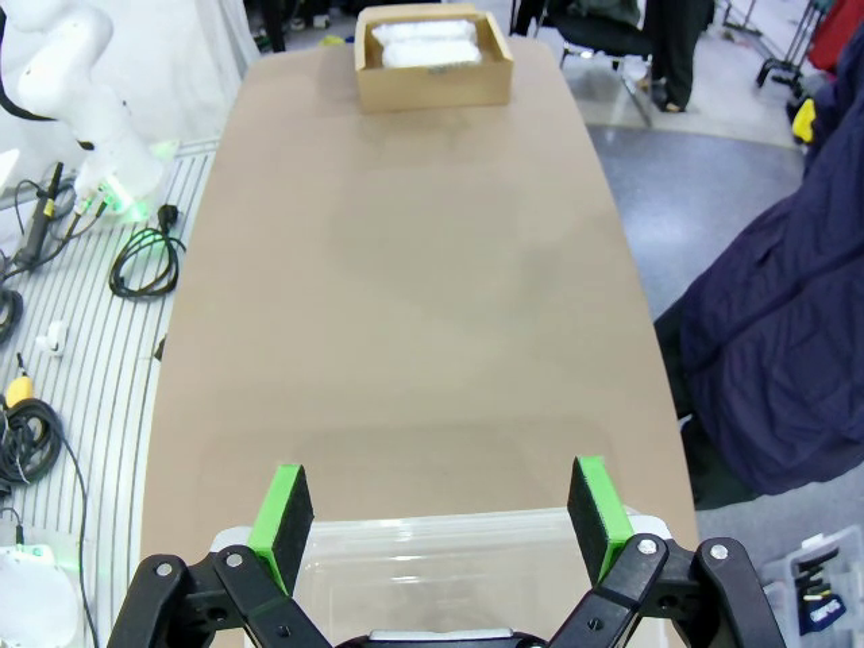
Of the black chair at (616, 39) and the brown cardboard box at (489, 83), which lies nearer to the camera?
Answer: the brown cardboard box
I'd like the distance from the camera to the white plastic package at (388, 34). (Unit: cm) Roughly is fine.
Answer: 74cm
